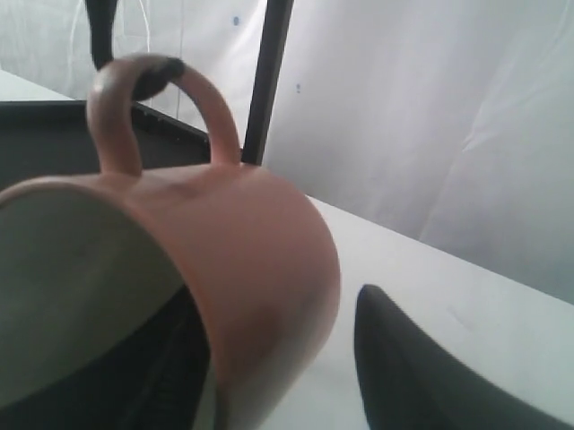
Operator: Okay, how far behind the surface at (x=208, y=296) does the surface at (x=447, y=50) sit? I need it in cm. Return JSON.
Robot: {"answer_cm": 39.0}
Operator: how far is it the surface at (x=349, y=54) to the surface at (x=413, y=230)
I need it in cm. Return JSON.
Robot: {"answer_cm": 25.8}
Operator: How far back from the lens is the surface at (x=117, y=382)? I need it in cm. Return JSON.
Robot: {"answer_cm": 6.9}
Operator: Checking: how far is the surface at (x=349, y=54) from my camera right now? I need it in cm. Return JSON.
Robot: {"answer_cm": 52.7}
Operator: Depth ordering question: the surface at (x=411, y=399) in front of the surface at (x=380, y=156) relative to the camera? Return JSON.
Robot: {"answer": true}
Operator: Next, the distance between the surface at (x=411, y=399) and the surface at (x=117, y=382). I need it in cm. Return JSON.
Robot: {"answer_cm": 4.9}
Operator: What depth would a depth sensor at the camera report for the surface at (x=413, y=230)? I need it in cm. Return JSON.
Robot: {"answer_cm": 61.9}
